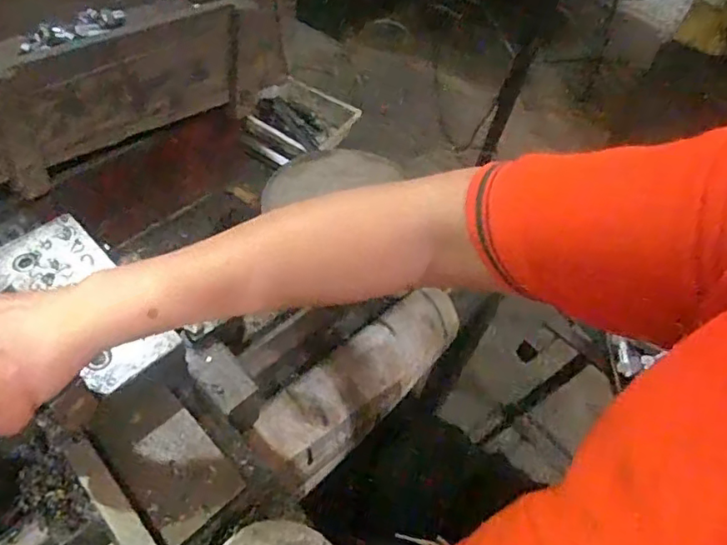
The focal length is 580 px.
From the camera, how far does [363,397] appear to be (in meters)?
0.645

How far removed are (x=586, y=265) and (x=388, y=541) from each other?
0.384m

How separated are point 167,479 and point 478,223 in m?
0.284

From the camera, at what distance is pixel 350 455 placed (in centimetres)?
62.7

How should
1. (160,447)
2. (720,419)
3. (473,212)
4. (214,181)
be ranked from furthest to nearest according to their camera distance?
(214,181), (160,447), (473,212), (720,419)

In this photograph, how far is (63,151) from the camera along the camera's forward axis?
0.537 meters

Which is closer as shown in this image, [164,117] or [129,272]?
[129,272]

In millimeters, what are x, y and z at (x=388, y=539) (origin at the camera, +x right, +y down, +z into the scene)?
(20, 250, 567)

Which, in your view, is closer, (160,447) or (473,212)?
(473,212)

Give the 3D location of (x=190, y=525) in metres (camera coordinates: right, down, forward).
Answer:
(-0.120, 0.174, 0.398)

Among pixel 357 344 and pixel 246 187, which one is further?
pixel 246 187

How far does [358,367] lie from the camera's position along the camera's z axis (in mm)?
646

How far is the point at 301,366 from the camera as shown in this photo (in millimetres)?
647

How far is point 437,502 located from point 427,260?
1.206 ft

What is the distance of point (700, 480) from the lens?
22.2 centimetres

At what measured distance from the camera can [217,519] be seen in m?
0.413

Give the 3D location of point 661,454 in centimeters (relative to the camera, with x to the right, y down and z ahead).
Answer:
(11.4, 7.0, 24.4)

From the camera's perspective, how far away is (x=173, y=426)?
17.14 inches

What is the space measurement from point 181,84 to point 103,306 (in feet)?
1.159

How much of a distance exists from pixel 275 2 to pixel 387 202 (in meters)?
0.376

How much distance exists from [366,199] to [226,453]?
0.230m

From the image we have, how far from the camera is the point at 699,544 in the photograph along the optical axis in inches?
8.30

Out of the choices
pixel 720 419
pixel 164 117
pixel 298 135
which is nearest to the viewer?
pixel 720 419
